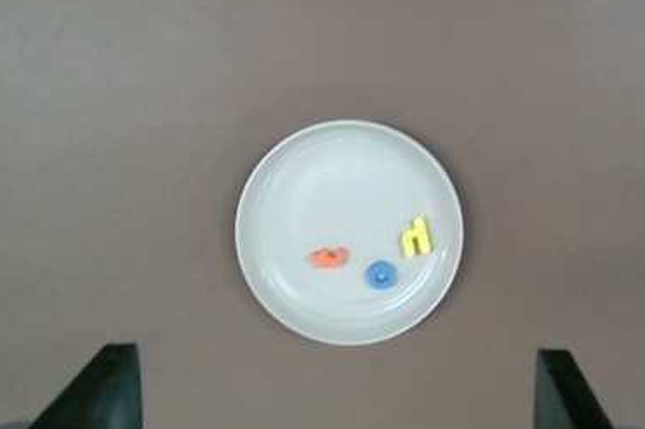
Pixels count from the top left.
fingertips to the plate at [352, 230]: 444mm
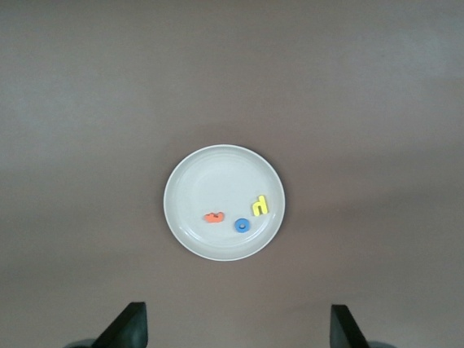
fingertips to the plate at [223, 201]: 382mm
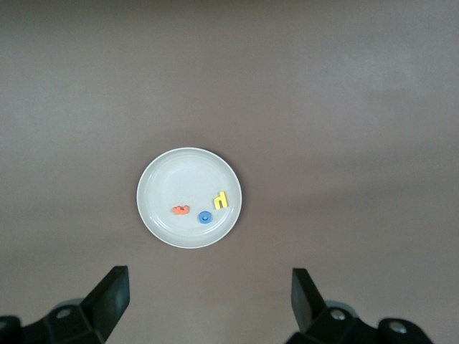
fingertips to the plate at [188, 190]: 387mm
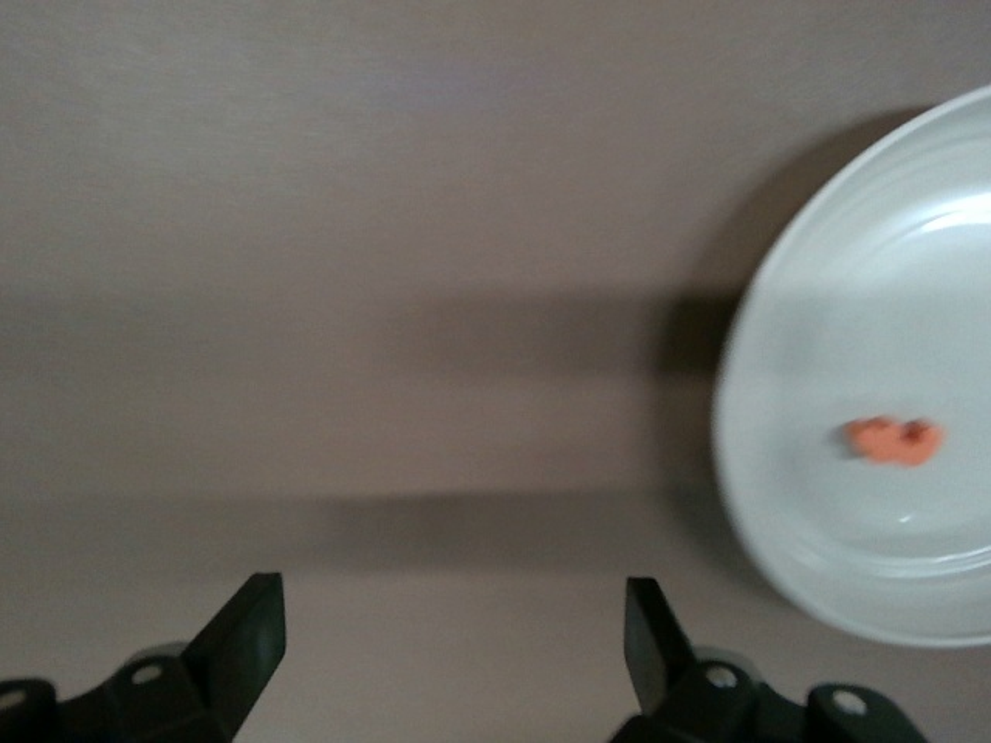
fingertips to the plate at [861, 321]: 167mm
